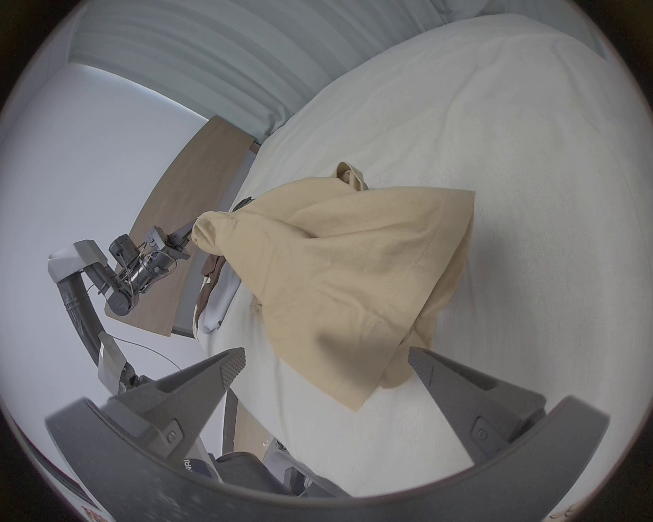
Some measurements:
Q: Between point column 425, row 119 and point column 456, row 196, how far is it?
[A] 16.5 inches
[B] 4.1 inches
[C] 32.9 inches
[D] 8.2 inches
A: D
Q: how far away is point column 425, row 119 from the camera in this shot
[A] 58.2 inches
[B] 15.2 inches
[C] 29.8 inches
[D] 7.8 inches
A: D
Q: What's the z-distance of point column 290, row 208 from the camera?
[A] 29.6 inches
[B] 9.3 inches
[C] 16.6 inches
[D] 5.3 inches
A: B
